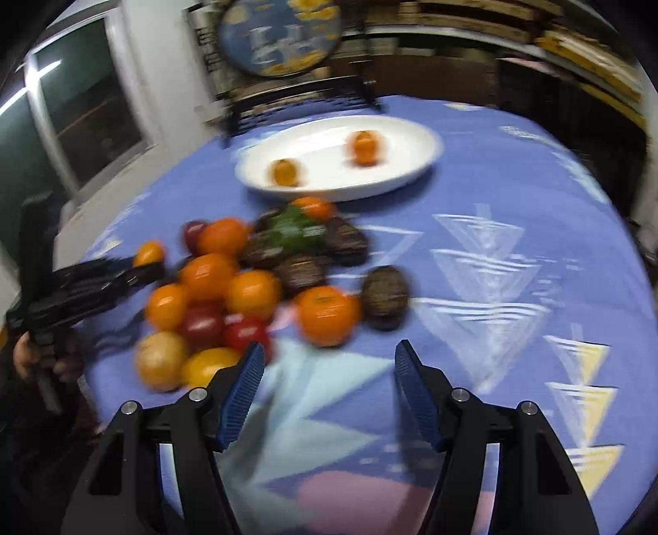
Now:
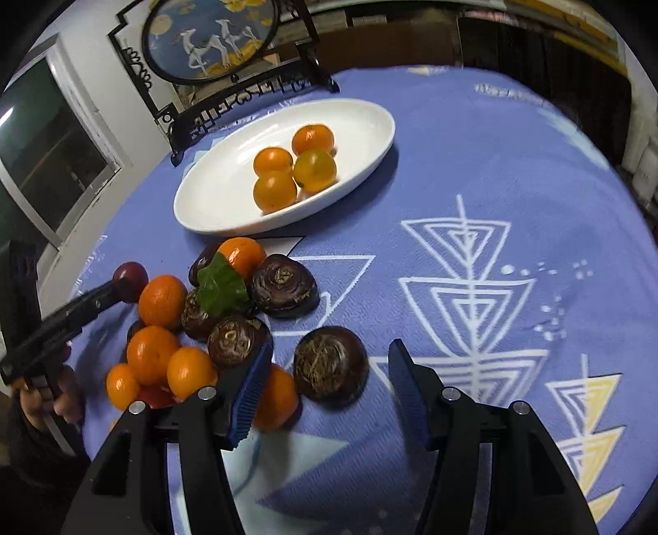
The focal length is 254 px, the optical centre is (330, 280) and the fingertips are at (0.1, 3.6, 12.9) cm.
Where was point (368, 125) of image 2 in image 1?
[414, 140]
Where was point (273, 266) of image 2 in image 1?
[337, 223]
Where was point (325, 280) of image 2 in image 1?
[374, 243]
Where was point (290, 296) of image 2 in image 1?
[350, 245]
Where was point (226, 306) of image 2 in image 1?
[296, 246]
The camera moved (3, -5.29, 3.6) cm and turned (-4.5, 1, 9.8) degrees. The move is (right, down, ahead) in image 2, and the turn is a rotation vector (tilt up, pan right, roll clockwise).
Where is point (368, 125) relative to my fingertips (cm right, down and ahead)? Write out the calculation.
Match in image 1: (414, 140)
Lens distortion: too large to triangulate
Estimated depth ≈ 24.8 cm
Right of the camera ≈ 4.3 cm
Down from the camera ≈ -17.7 cm
Offset = (right, down, depth) - fingertips = (4.3, -17.7, 24.8) - (0.1, 3.6, 12.9) = (4.2, -21.3, 11.9) cm
Between the fingers? no
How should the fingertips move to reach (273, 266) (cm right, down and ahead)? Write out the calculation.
Match in image 1: (337, 223)
Lens distortion: small
Corrected for the turn = (337, 223) rotated by (4.5, -1, -9.8) degrees = (321, 202)
Shift in y = 202 - 266 = -64 px
Pixels from centre = 202 - 280 = -78 px
Depth = (focal length · move down - pixels from centre · move ahead) / shift = (254 · (-5.29) - (-78) · 3.6) / (-64) = (-1343.66 - (-280.8)) / (-64) = -1062.86 / (-64) = 16.6 cm
Right of the camera = (x - centre x) · depth / focal length = (273 - 330) · 16.6 / 254 = -3.7 cm
Down from the camera = (y - centre y) · depth / focal length = (266 - 280) · 16.6 / 254 = -0.9 cm
Offset = (right, down, depth) - fingertips = (-3.7, -0.9, 16.6) - (0.1, 3.6, 12.9) = (-3.8, -4.5, 3.7) cm
Between the fingers? no
